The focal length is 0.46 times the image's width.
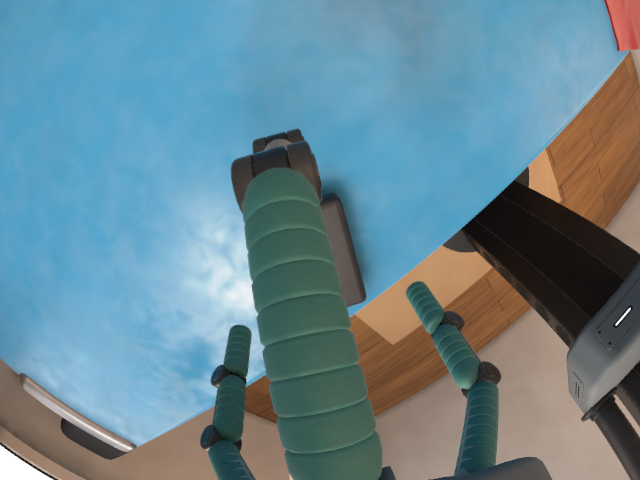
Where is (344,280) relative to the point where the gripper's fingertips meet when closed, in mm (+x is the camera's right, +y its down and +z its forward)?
(28, 24, 123)

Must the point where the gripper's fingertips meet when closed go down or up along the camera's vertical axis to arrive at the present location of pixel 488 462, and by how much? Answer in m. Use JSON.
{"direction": "down", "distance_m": 0.062}

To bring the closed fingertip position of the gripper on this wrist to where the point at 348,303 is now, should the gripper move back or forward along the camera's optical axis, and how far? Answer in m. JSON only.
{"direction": "forward", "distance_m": 0.138}

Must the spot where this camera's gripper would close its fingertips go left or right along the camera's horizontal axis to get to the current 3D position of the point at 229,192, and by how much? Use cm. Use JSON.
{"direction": "left", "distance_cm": 8.4}

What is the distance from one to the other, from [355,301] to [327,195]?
0.12 meters

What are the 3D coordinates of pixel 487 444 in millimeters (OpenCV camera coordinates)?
(63, 77, 78)

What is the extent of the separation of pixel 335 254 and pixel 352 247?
0.02m

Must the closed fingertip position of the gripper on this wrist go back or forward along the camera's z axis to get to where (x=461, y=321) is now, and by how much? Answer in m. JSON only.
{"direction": "back", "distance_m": 0.022}

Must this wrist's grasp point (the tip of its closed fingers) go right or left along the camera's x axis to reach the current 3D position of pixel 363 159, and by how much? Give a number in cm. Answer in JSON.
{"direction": "right", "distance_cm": 4.4}

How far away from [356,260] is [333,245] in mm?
32

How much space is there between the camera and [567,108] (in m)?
0.26

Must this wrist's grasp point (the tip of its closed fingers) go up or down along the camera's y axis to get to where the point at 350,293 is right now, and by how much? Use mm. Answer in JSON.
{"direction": "down", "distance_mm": 39}

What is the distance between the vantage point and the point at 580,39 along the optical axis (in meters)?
0.21

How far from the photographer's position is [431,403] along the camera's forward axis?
158.9cm

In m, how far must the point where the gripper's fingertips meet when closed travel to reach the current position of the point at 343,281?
0.13

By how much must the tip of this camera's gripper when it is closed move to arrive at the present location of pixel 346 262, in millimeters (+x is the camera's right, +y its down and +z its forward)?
(29, 4, 113)

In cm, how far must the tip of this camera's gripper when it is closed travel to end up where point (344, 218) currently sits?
10.4

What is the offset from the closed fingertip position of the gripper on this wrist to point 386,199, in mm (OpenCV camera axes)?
(70, -59, 114)

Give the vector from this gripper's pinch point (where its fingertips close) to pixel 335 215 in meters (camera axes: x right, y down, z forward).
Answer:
(0.016, -0.040, 0.089)

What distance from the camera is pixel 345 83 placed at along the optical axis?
234mm
